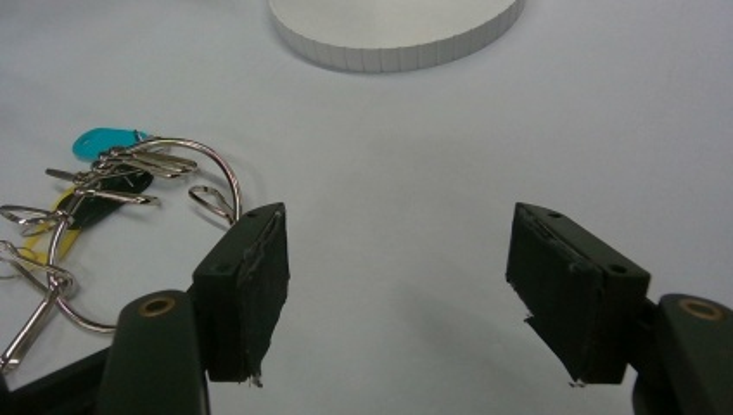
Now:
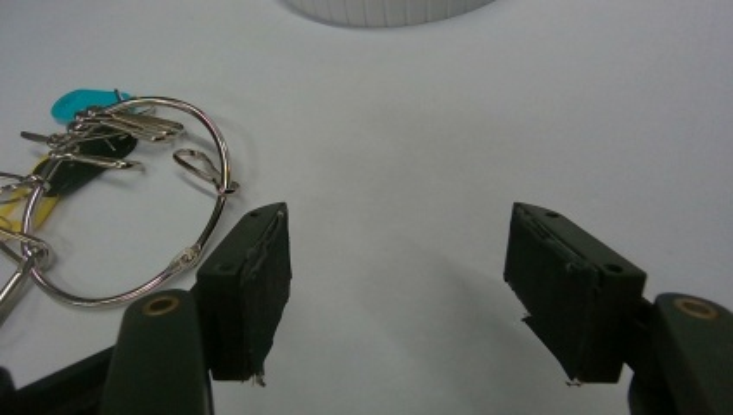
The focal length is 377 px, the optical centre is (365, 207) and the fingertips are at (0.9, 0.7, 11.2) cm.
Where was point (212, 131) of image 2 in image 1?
[224, 168]
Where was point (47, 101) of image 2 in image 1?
[67, 139]
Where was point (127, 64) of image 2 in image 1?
[139, 104]
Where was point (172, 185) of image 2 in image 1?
[186, 219]
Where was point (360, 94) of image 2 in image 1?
[360, 134]
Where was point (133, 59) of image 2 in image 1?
[149, 100]
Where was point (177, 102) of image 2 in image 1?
[191, 143]
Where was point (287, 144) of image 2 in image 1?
[293, 180]
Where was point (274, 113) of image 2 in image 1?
[280, 151]
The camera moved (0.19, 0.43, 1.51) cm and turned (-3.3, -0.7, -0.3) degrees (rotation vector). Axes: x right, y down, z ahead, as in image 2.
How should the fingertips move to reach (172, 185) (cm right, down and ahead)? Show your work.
In image 1: (186, 219)
Lens distortion: small
With the camera's turn undone = (186, 219) rotated by (3.3, 0.7, 0.3) degrees = (192, 196)
Parallax in x = 192 − 172 = 20 px
Pixels from centre = 192 − 365 = -173 px
Depth = (focal length × move right − pixels from centre × move ahead) / parallax = (377 × 0.19 − (-173) × 1.51) / 20 = (71.63 − (-261.23)) / 20 = 332.86 / 20 = 16.6 cm
Right of the camera = (x − centre x) × depth / focal length = (172 − 365) × 16.6 / 377 = -8.5 cm
Down from the camera = (y − centre y) × depth / focal length = (185 − 207) × 16.6 / 377 = -1.0 cm
From the fingertips = (right, down, depth) − fingertips = (-8.5, -1.0, 16.6) − (0.9, 0.7, 11.2) = (-9.4, -1.7, 5.4) cm
Between the fingers? no
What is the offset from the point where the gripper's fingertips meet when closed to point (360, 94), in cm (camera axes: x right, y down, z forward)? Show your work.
In image 1: (360, 134)
Lens distortion: small
With the camera's turn undone = (360, 134) rotated by (3.3, 0.7, 0.3) degrees = (365, 111)
Parallax in y = 111 − 94 = 17 px
Pixels from centre = 111 − 207 = -96 px
Depth = (focal length × move down − pixels from centre × move ahead) / parallax = (377 × 0.43 − (-96) × 1.51) / 17 = (162.11 − (-144.96)) / 17 = 307.07 / 17 = 18.1 cm
Right of the camera = (x − centre x) × depth / focal length = (360 − 365) × 18.1 / 377 = -0.2 cm
Down from the camera = (y − centre y) × depth / focal length = (94 − 207) × 18.1 / 377 = -5.4 cm
From the fingertips = (right, down, depth) − fingertips = (-0.2, -5.4, 18.1) − (0.9, 0.7, 11.2) = (-1.1, -6.1, 6.9) cm
Between the fingers? no
